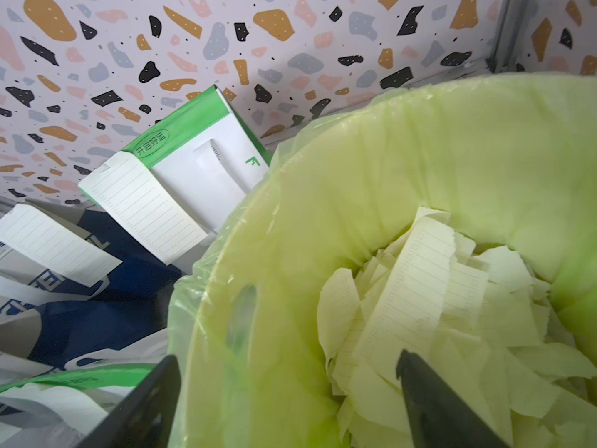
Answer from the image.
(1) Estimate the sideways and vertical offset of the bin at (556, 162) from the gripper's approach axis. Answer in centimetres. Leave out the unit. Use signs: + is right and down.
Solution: [14.4, -4.1]
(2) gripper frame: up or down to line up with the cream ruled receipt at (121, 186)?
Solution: down
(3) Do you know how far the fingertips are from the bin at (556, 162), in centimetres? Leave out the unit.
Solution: 17.3
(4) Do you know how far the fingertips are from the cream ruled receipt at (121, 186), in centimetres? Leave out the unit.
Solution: 31.3
